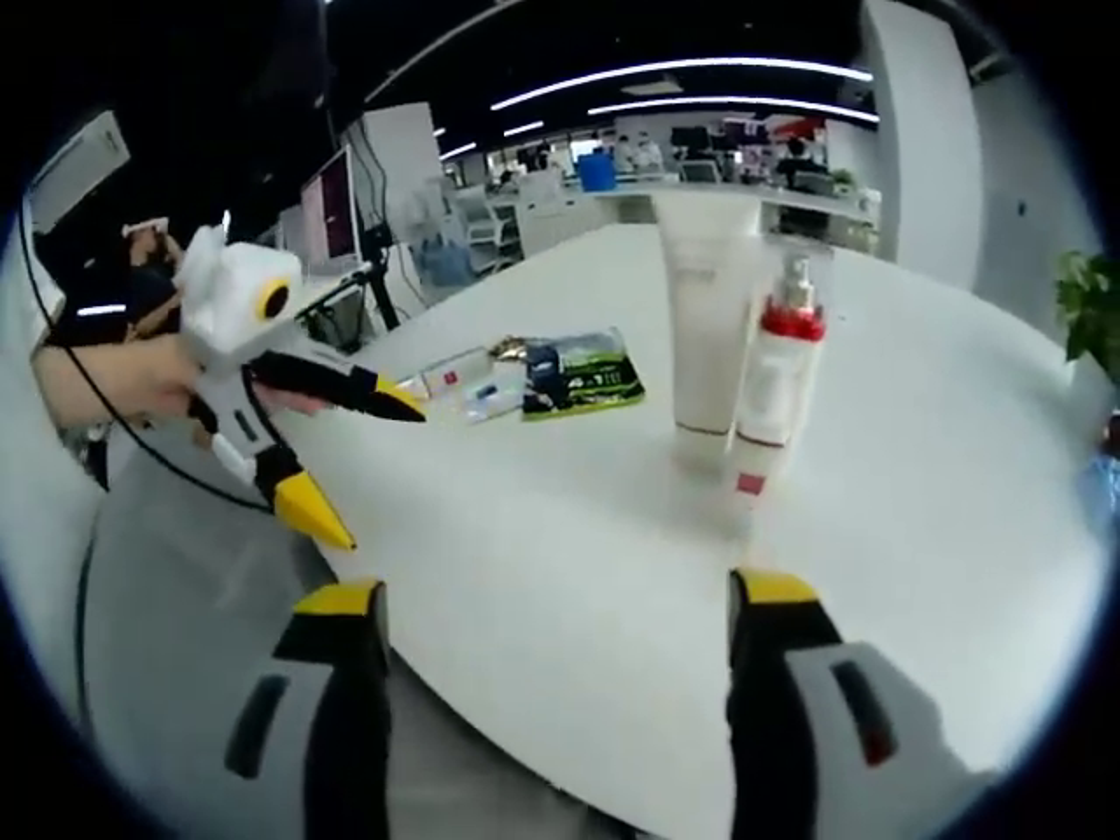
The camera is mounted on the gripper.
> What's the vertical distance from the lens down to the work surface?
20.3 centimeters.
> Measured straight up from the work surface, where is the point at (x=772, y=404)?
10.1 centimeters.
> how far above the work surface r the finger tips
8.0 centimeters.
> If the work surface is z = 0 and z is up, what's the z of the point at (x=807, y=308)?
13.2 centimeters.
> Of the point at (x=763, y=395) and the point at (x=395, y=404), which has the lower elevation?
The point at (x=395, y=404).
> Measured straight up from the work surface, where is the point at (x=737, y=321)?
11.4 centimeters.
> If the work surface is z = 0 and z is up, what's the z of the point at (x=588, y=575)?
0.0 centimeters.
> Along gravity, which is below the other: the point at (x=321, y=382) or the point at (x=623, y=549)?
The point at (x=623, y=549).
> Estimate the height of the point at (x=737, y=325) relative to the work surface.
11.1 centimeters.
